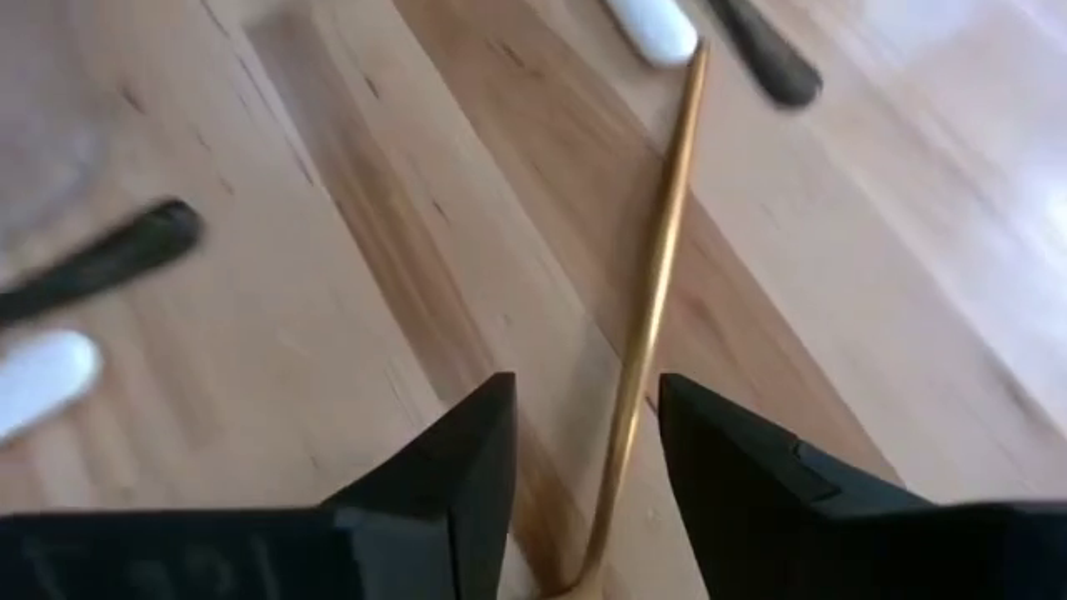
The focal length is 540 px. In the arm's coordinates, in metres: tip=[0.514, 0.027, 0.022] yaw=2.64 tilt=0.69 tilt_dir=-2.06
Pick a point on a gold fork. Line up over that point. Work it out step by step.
Gold fork: pixel (651, 284)
Going straight down, the gripper lands at: (587, 409)
Gap right in the picture ≈ 0.018 m
Gap up in the picture ≈ 0.034 m
Picture right, in the arm's axes = (cos(yaw), sin(yaw)) = (cos(2.64), sin(2.64)) = (-0.877, 0.481)
Picture up, in the arm's axes = (-sin(yaw), cos(yaw)) = (-0.481, -0.877)
Move = gap right · picture right + gap up · picture up = 0.018 · (-0.877, 0.481) + 0.034 · (-0.481, -0.877) = (-0.032, -0.021) m
New position = tip + move = (0.514, 0.027) + (-0.032, -0.021) = (0.482, 0.006) m
Distance to move = √((-0.032)² + (-0.021)²) = 0.038 m
Lined up to begin with (within 0.02 m)? 0.038 ≥ 0.02, so no
